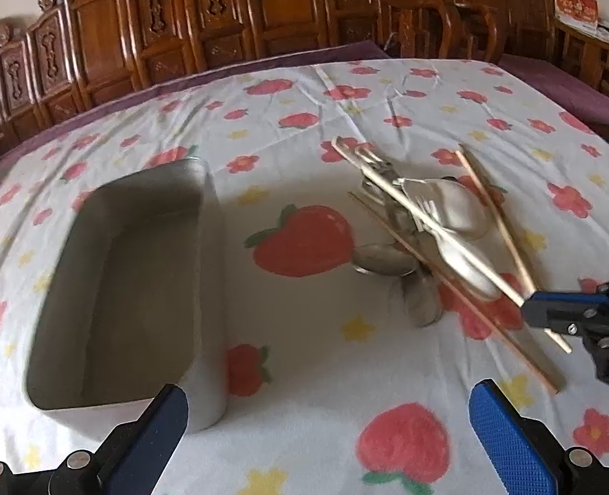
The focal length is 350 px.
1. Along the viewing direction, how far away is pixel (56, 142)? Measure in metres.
Approximately 0.577 metres.
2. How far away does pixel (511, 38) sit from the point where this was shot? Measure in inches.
Looks like 42.3 inches.
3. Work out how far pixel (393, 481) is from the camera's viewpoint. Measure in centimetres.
Estimated at 14.1 centimetres.
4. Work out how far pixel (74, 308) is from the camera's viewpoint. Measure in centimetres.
That's 21.7 centimetres.
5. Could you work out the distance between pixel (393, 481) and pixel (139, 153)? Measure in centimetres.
46.5 centimetres or so.
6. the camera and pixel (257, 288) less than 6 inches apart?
no
